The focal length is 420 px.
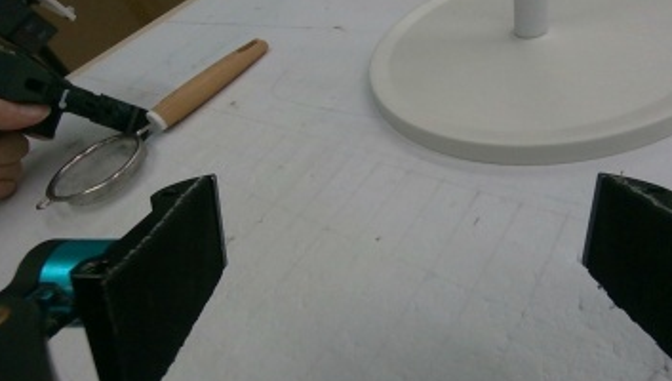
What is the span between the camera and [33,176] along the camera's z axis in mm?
355

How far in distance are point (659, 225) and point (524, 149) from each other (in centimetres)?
11.7

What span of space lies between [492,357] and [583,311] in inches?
1.39

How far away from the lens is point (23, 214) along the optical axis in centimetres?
31.4

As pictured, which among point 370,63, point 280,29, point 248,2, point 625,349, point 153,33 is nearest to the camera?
point 625,349

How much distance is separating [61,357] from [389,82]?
22.3 centimetres

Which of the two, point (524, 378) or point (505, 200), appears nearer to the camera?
point (524, 378)

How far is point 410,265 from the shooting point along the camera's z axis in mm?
174

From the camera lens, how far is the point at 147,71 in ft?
1.457

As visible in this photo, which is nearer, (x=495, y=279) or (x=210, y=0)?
(x=495, y=279)

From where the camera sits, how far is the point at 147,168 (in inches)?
11.87

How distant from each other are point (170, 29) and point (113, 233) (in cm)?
36.0

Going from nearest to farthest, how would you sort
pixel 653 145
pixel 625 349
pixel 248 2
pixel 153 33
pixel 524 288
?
1. pixel 625 349
2. pixel 524 288
3. pixel 653 145
4. pixel 248 2
5. pixel 153 33

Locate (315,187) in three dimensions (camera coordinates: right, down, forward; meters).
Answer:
(-0.011, -0.002, 0.228)

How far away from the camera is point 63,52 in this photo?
1.681m

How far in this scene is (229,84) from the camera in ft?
1.169

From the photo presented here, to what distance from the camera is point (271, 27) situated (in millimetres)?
419

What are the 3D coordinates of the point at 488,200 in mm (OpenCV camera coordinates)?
(69, 5, 183)

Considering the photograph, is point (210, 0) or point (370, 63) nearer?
point (370, 63)

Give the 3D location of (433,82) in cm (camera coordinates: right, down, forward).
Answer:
(5.7, -6.3, 23.9)

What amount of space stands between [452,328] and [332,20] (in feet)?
1.047

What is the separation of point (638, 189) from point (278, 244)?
158 mm

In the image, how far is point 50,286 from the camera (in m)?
0.069
